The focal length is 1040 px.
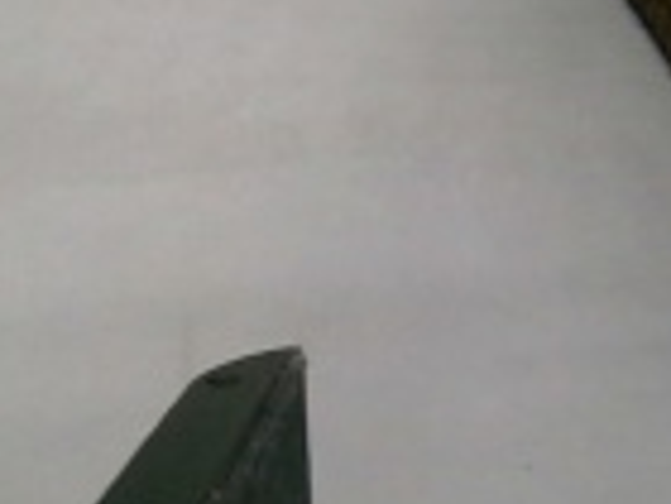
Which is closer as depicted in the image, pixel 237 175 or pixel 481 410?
pixel 481 410

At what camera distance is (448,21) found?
0.894 feet

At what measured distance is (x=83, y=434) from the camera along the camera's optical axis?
0.594ft

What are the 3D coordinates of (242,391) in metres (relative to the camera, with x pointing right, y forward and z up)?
(-0.008, 0.093, -0.012)

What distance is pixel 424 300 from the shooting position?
0.205 m

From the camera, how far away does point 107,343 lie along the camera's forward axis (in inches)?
7.68

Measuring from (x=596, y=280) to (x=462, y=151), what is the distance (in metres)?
0.046

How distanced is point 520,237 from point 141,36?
10.5cm

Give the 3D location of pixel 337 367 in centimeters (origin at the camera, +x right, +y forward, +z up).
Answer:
(0.1, 19.3, -2.1)

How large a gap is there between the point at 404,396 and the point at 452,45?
11.0 centimetres

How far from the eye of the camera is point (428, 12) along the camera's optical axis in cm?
27.5

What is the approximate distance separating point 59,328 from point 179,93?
7.2 cm

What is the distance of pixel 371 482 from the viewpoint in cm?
17.5

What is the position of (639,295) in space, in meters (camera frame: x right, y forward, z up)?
(0.063, 0.208, -0.009)

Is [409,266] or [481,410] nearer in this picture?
[481,410]

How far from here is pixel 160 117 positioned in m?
0.241

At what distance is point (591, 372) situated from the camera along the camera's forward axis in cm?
19.3

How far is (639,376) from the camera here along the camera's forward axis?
0.193 m

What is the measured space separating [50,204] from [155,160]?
0.024 m

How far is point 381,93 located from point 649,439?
4.25 inches
